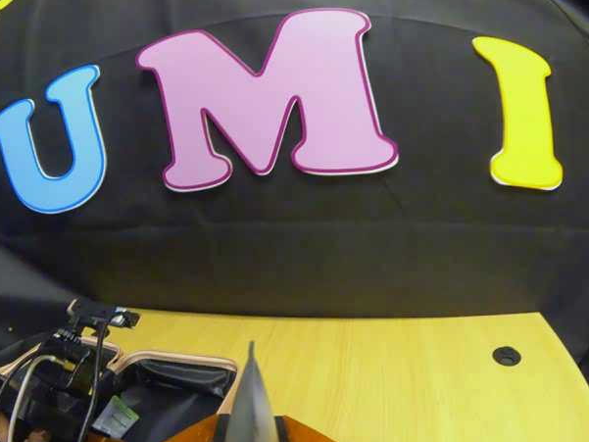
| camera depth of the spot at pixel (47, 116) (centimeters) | 45.3 |
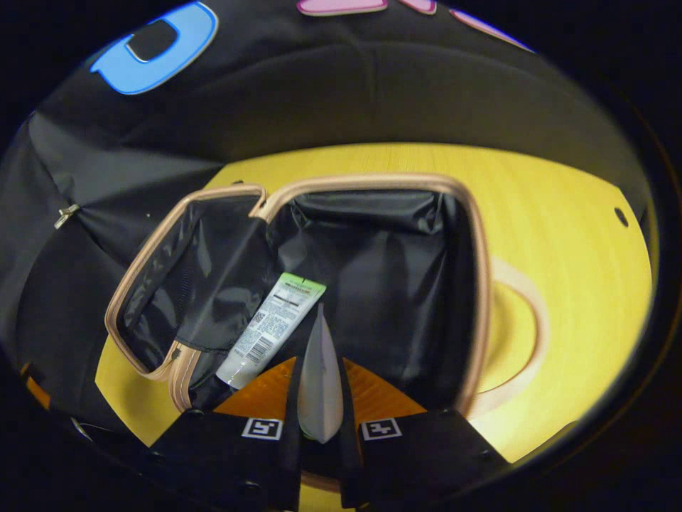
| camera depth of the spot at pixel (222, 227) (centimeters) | 27.8 |
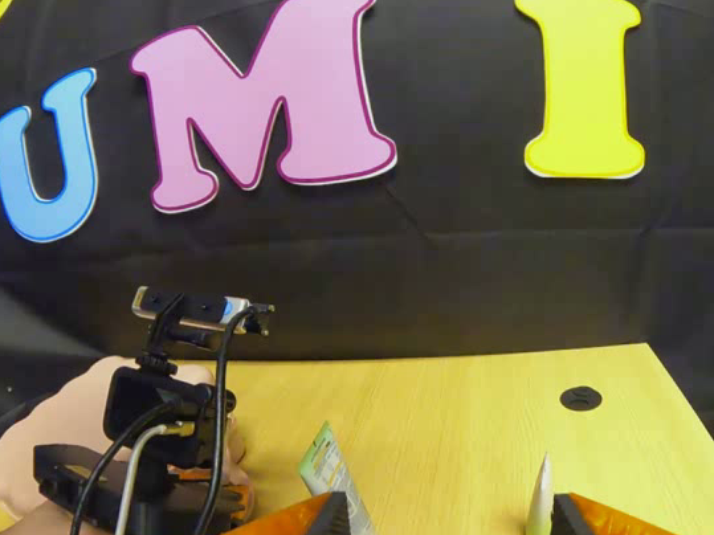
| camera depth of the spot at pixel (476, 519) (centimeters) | 32.5 |
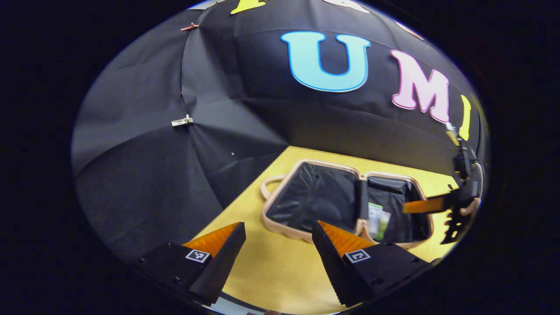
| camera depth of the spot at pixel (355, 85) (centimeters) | 38.4 |
